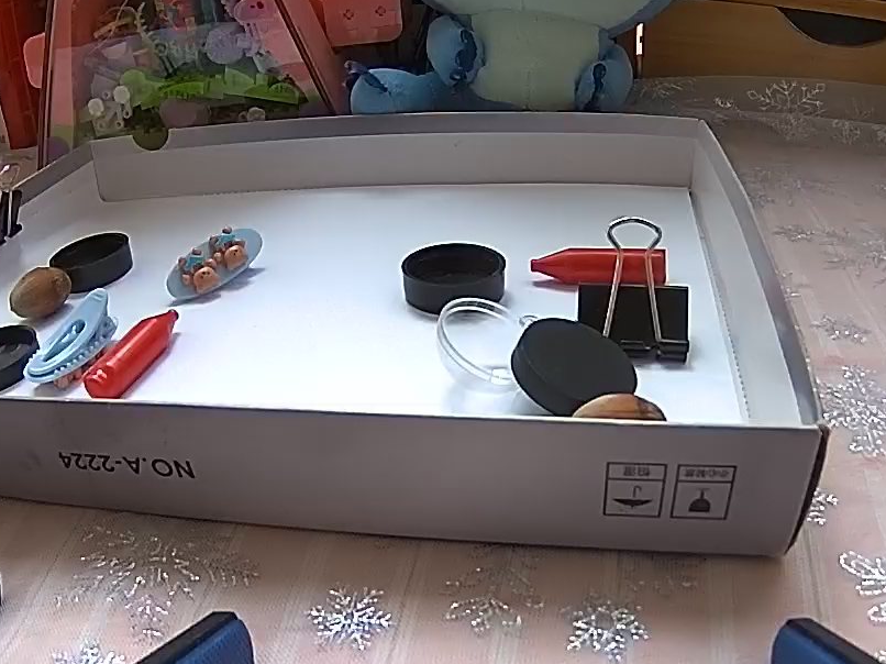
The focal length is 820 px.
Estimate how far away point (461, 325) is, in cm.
25.2
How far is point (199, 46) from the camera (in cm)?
35.6
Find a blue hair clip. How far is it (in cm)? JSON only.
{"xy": [91, 324], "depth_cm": 23.4}
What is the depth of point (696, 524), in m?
0.168
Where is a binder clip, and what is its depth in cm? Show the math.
Location: (648, 319)
Opposite edges: (578, 289), (687, 289)
Apparent span = 687 - 578 = 109 px
Real span ≈ 3.2 cm
Depth = focal length * real span / apparent span = 820 * 3.2 / 109 = 24.1 cm
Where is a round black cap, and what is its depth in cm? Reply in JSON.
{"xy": [562, 360], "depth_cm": 21.2}
